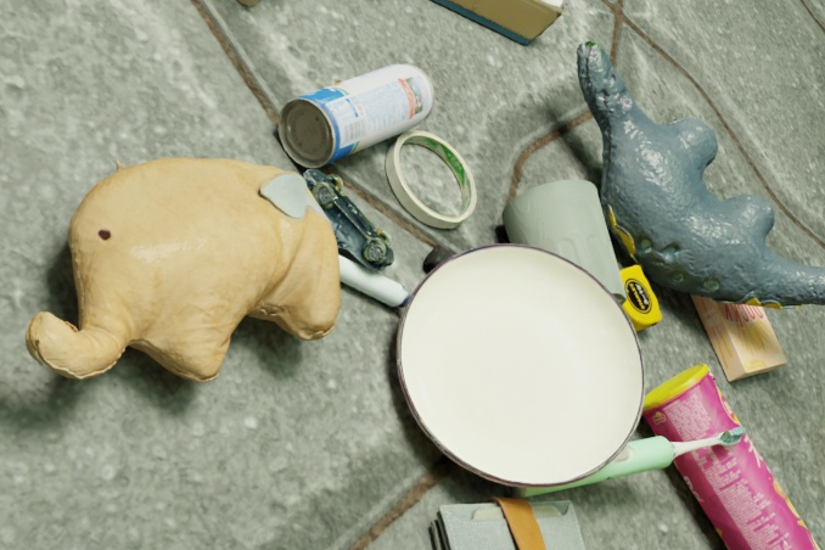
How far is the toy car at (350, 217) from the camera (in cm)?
80.6
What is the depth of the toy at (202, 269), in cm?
66.8
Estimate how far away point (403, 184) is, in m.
0.908
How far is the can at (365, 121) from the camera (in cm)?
86.1
